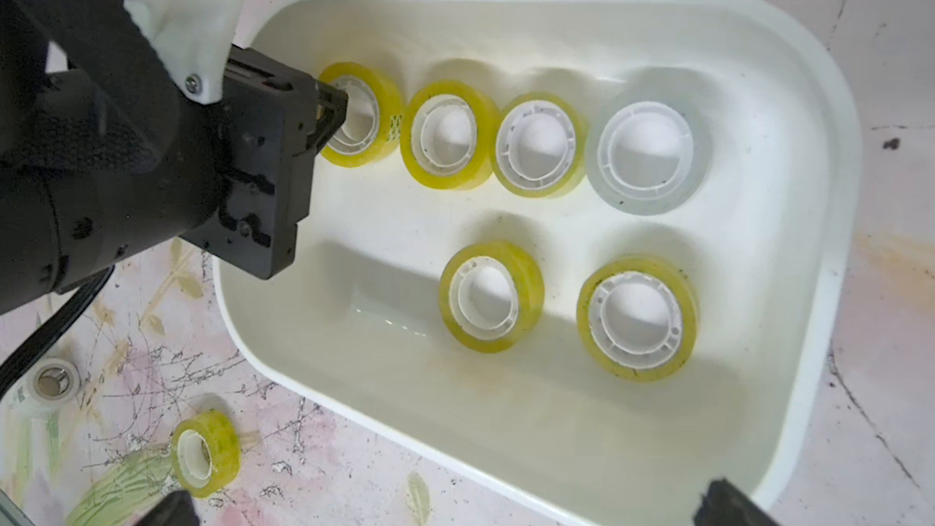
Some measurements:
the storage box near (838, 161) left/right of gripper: right
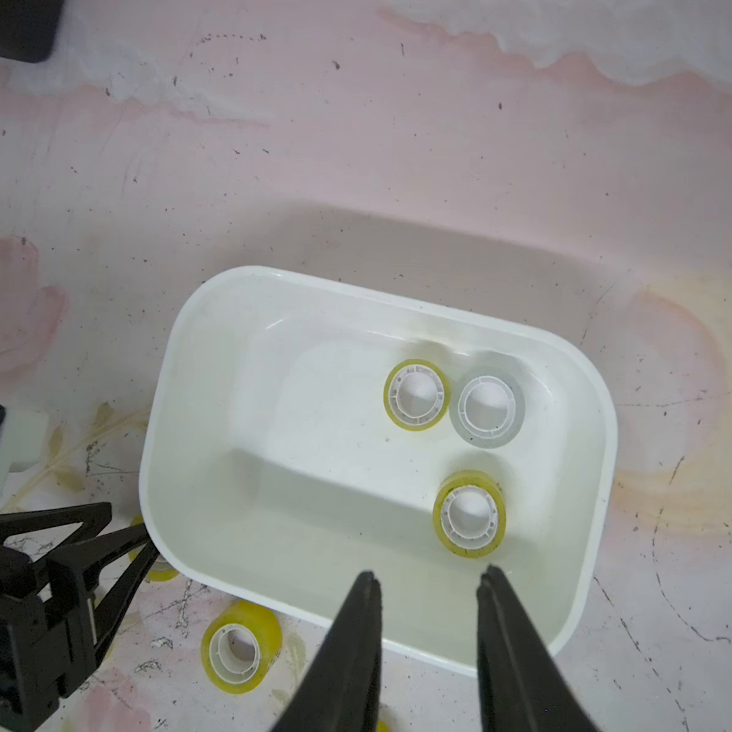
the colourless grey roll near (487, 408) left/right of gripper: right
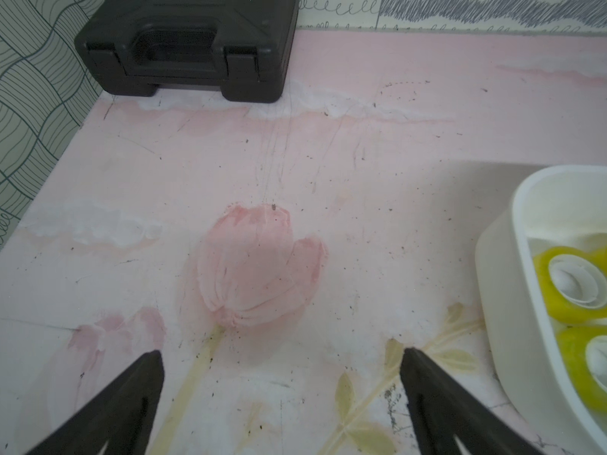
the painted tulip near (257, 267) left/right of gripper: left
